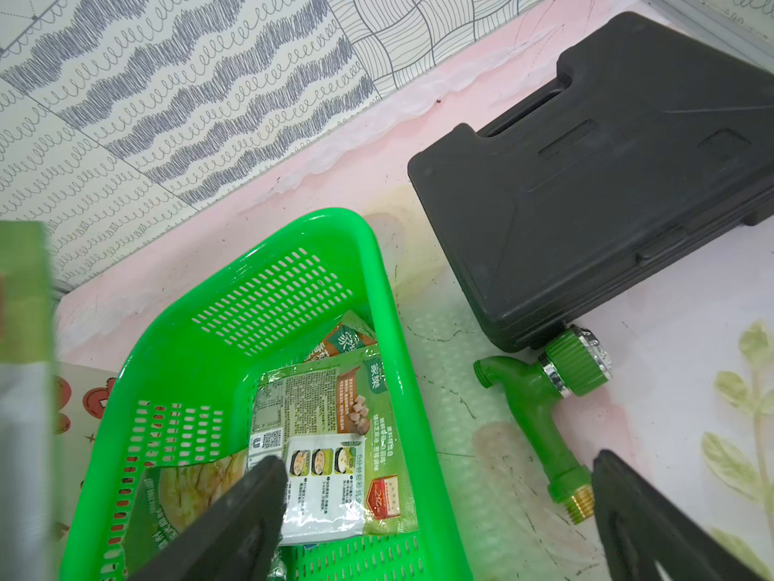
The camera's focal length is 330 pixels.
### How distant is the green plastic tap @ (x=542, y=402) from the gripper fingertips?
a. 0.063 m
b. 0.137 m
b

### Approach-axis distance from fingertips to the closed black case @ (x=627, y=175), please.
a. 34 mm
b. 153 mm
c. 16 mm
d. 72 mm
b

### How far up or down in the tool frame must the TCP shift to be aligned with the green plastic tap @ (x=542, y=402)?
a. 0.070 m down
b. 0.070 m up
a

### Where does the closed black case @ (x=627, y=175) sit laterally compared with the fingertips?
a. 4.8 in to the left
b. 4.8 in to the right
b

